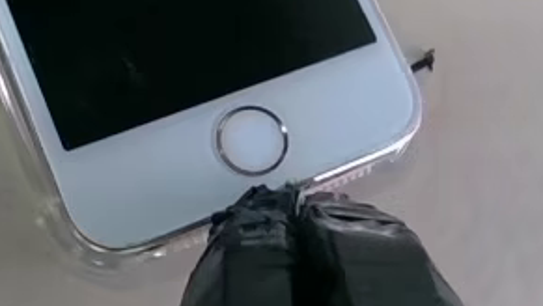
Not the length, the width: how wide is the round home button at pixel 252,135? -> Close to 1.1 centimeters.
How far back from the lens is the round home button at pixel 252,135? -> The camera is 11.2 centimeters from the round home button at pixel 252,135.
